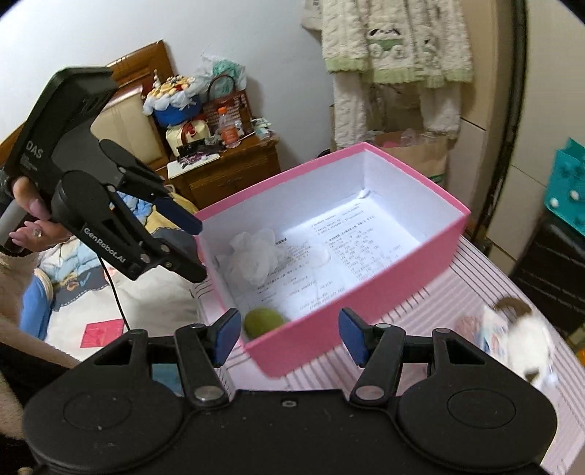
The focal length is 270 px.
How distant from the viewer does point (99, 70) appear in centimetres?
13.3

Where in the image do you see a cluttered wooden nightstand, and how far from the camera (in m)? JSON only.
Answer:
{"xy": [227, 168], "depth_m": 1.040}

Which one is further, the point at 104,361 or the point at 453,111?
the point at 453,111

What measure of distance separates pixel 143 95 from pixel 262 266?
42.08 inches

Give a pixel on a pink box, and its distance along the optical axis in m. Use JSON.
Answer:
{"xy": [366, 289], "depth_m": 0.238}

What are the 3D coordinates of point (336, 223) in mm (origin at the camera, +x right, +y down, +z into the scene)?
(78, -48, 432)

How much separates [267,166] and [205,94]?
440 millimetres

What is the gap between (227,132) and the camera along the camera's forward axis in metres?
0.99

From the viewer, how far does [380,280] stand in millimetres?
244

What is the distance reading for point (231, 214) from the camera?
363 mm

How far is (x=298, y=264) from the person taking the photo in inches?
15.43

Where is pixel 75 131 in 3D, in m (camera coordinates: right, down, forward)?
(-0.164, -0.094, 0.146)

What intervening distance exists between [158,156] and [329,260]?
40.79 inches

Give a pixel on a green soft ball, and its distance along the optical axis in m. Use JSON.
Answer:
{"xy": [263, 322], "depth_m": 0.307}

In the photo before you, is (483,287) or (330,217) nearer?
(483,287)

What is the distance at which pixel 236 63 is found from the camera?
0.99 metres

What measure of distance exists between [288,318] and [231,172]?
33.80 inches

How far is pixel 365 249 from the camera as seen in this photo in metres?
0.39

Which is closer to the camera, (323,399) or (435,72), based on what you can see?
(323,399)

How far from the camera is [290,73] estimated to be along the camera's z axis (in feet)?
3.89
